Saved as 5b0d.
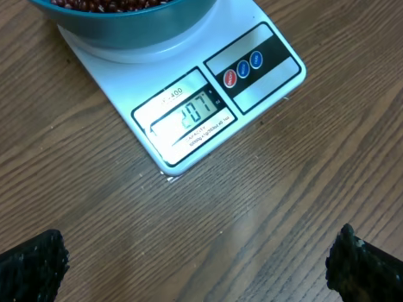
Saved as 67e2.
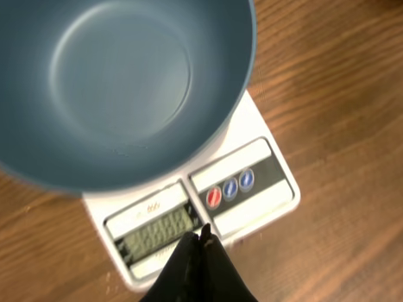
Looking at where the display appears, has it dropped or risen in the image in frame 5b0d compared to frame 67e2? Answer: risen
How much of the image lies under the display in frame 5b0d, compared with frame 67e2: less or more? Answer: more
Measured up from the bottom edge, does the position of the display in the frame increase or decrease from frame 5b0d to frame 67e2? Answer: decrease
